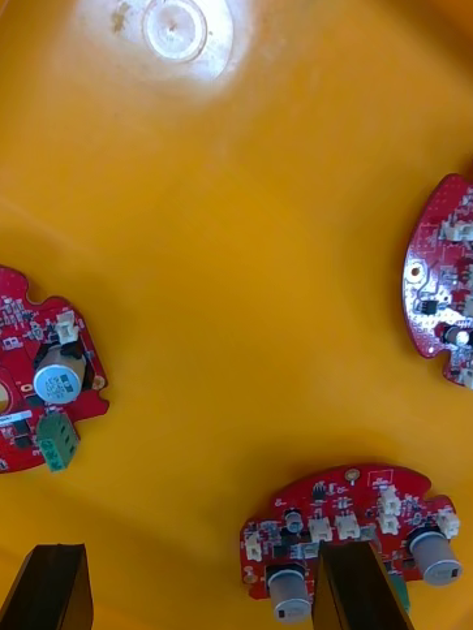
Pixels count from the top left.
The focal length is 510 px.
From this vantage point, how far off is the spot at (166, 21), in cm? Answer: 16.1 centimeters
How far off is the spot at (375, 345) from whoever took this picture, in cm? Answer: 20.2 centimeters
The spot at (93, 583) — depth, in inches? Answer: 8.7 inches
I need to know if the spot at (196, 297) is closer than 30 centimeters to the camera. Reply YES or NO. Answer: YES
